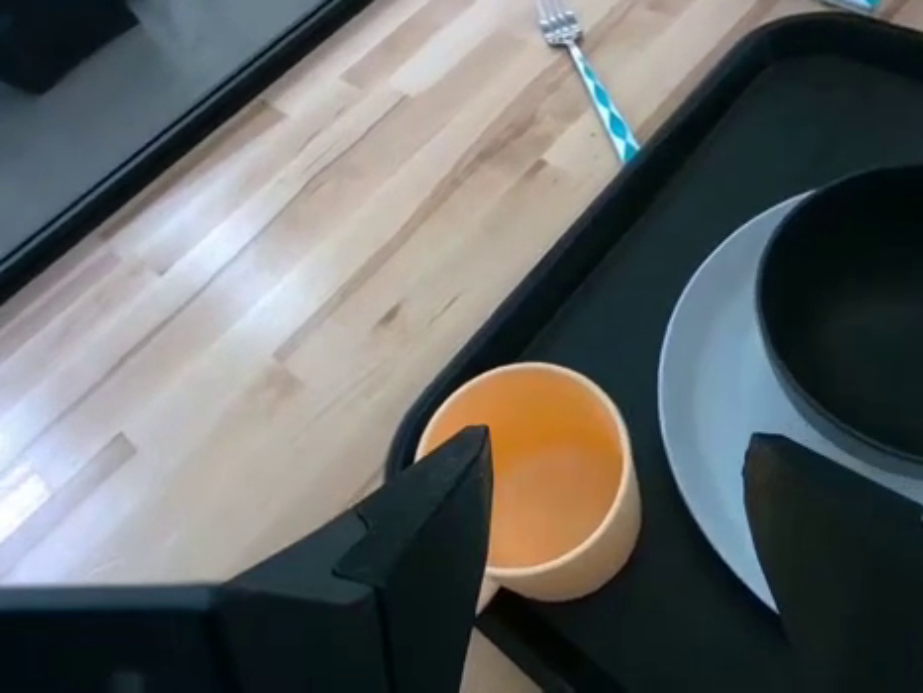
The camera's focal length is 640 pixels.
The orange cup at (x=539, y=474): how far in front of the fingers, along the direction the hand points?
200 millimetres
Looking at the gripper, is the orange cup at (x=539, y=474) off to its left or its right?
left
